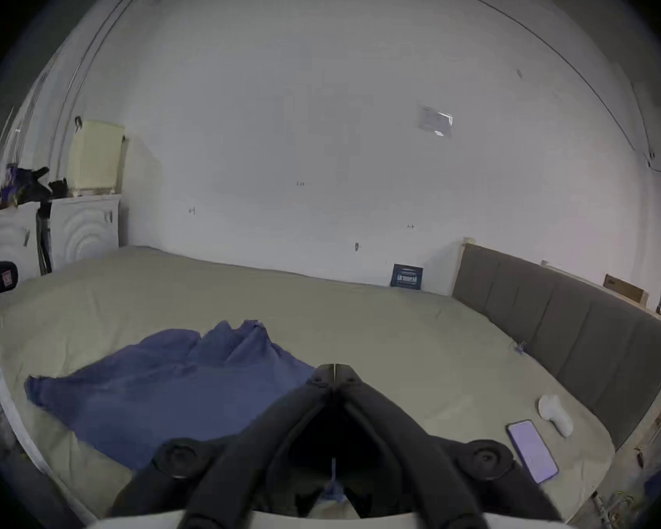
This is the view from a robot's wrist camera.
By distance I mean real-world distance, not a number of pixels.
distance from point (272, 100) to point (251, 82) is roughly 0.206 m
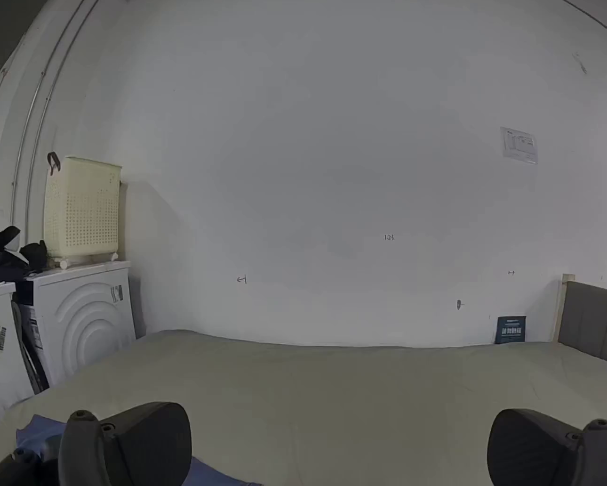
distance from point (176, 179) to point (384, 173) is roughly 0.987 m
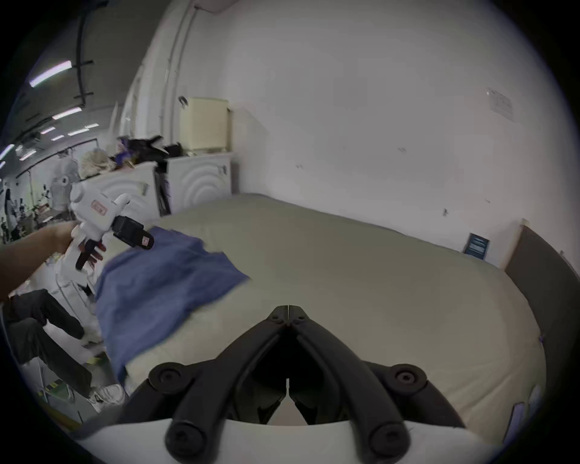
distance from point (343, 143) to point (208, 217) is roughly 0.883 m
